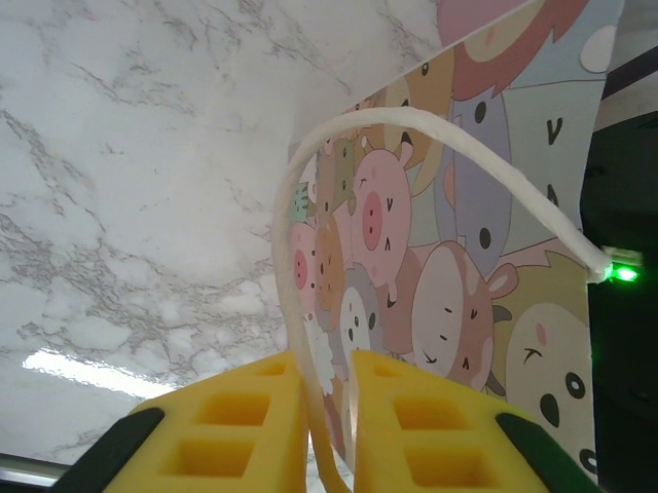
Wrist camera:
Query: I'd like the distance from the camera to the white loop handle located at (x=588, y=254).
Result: About 86 mm from the camera.
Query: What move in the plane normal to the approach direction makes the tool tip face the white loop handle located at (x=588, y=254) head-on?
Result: Move 56 mm to the right and 29 mm up.
